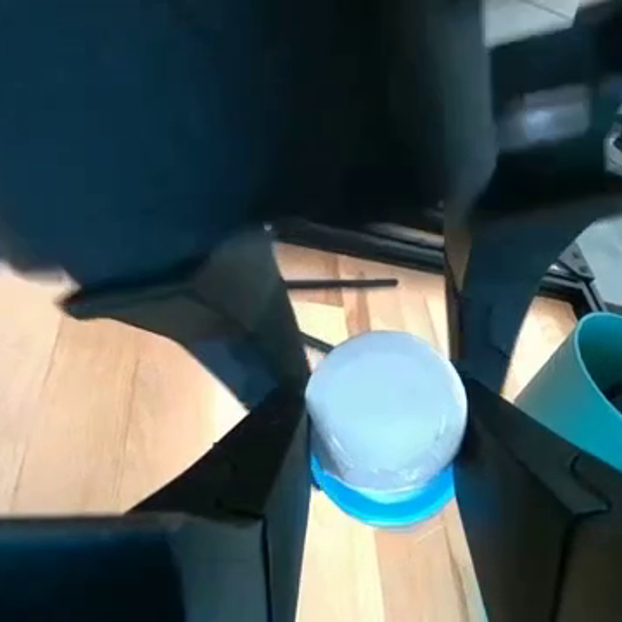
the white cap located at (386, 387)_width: 2.5 centimetres
